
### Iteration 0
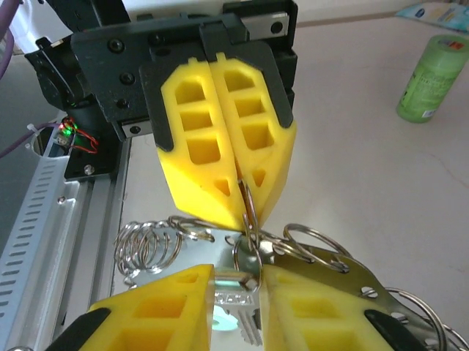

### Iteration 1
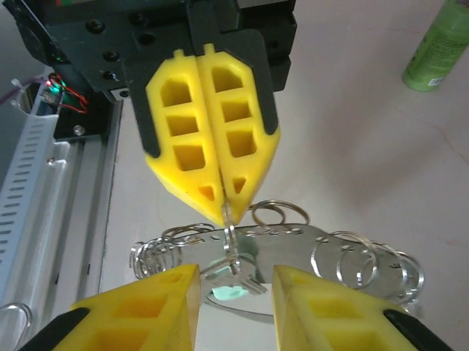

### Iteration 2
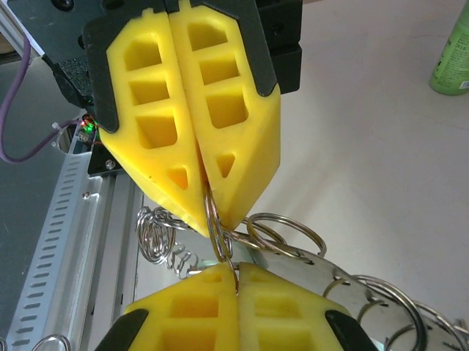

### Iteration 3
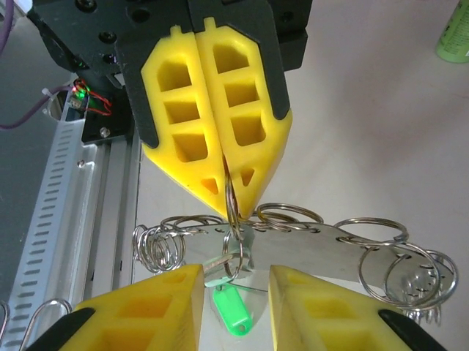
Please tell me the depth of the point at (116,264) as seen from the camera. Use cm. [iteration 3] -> 29.6 cm
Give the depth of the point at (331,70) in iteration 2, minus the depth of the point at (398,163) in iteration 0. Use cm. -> 7.6 cm
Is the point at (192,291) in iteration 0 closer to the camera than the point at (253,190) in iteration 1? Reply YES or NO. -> YES
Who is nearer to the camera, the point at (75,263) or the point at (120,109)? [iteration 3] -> the point at (75,263)
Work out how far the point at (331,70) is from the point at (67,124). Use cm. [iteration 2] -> 43.3 cm
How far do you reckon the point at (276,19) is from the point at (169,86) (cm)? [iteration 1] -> 6.6 cm
